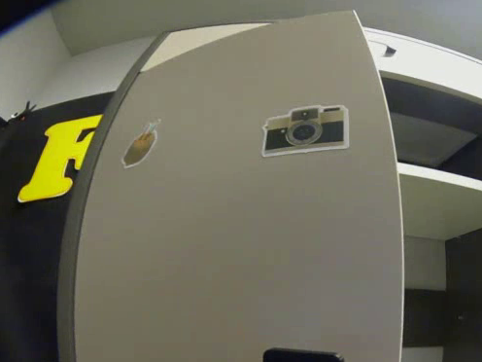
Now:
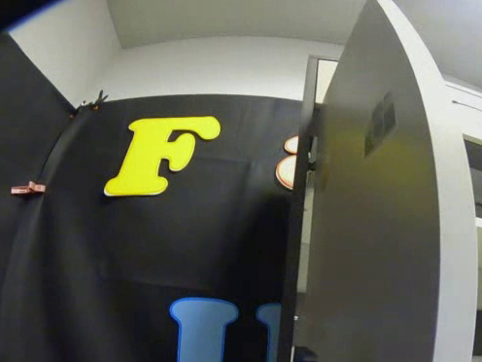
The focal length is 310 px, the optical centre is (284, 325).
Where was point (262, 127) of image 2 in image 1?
hidden
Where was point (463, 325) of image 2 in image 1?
moved
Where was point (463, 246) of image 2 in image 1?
moved
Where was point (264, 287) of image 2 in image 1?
hidden
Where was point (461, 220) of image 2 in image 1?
moved
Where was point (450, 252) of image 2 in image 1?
moved
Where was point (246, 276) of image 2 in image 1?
hidden
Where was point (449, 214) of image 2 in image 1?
moved
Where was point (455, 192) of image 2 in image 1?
moved
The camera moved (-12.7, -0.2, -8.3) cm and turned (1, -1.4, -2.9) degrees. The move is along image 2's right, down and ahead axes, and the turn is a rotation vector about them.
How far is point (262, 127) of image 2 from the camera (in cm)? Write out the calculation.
Same point in image 1: hidden, so can't triangulate
Depth by eye ≈ 45.3 cm
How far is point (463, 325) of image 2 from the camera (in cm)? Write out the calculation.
Same point in image 1: it moved, so can't triangulate
Depth by eye ≈ 9.2 cm
